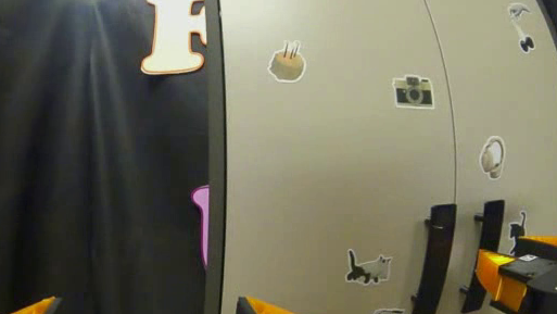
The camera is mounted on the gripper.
Can you measure point (300, 97) to point (212, 77)? Report lengths in inches.
3.6 inches
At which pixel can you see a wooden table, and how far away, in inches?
not visible
From this vantage point, how far off is point (262, 0)? Report lengths in inches.
13.6 inches
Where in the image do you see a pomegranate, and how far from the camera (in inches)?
pomegranate not found
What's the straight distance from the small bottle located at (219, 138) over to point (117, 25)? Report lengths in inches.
not in this picture
How far is the cabinet located at (326, 189) from where the picture was taken? Report lengths in inches.
13.4 inches
